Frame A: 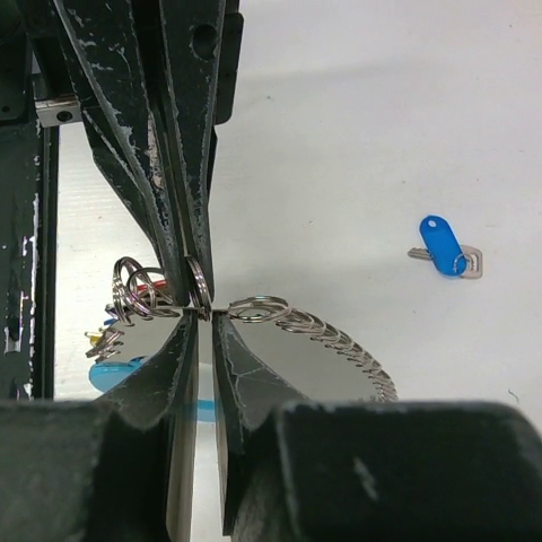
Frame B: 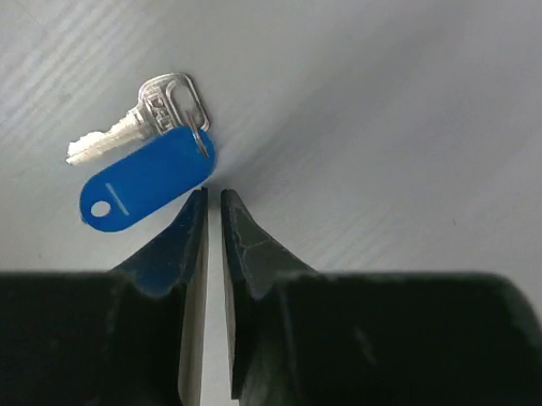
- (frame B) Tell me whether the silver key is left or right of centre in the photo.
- Left
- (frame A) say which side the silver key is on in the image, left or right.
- Right
